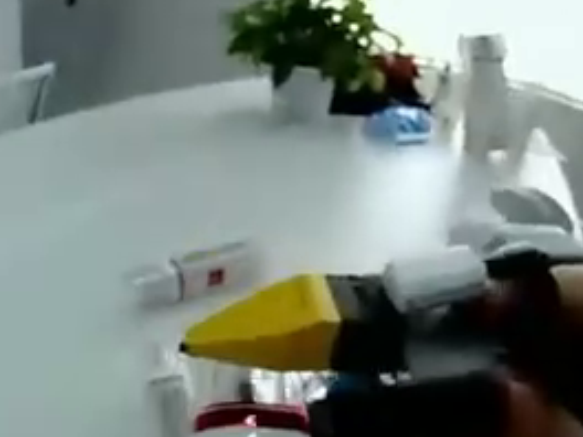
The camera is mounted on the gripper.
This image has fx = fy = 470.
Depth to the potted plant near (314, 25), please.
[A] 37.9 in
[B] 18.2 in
[A]
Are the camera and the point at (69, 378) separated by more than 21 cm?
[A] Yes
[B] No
[A]
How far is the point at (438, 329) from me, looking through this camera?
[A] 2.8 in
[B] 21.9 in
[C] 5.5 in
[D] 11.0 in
[C]
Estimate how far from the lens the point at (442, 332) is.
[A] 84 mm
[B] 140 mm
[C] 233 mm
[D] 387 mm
[B]
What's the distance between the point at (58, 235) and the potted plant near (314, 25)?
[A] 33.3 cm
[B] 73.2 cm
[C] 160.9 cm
[B]
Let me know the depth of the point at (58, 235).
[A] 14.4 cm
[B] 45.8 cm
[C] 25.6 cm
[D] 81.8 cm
[B]
